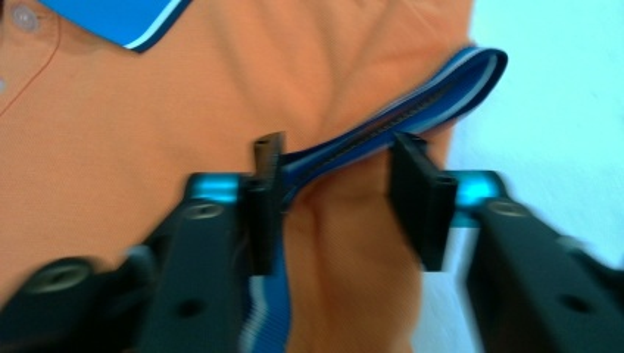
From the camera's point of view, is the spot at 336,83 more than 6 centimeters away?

Yes.

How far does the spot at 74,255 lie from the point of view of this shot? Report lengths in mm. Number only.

124

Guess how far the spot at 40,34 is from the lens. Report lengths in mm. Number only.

167

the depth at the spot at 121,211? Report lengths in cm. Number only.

13.0

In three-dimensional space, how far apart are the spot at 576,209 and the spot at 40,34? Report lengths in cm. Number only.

25.9

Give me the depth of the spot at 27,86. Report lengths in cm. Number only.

15.7

